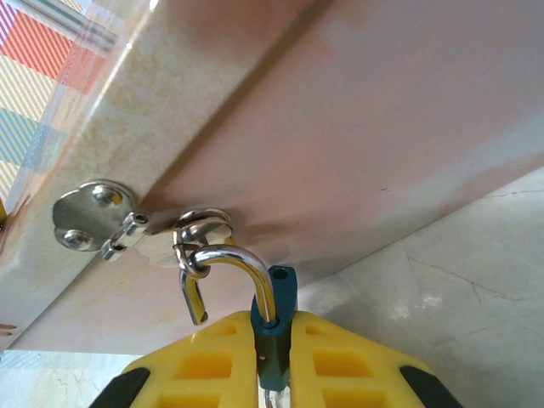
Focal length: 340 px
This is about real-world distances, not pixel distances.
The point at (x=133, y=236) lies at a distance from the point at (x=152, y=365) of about 26 mm.
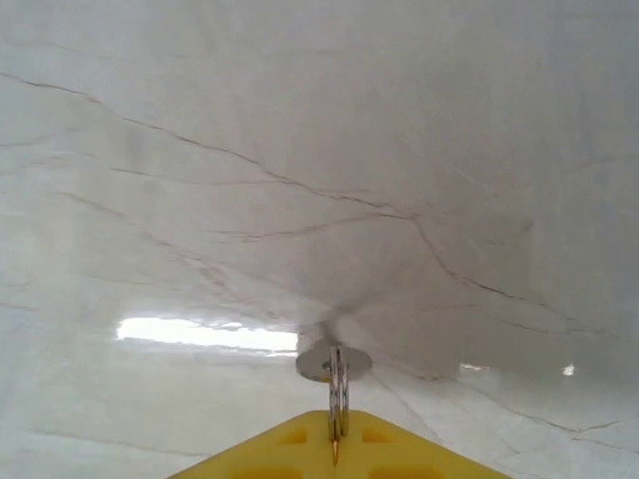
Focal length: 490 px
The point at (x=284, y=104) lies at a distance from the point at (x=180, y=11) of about 29 mm.
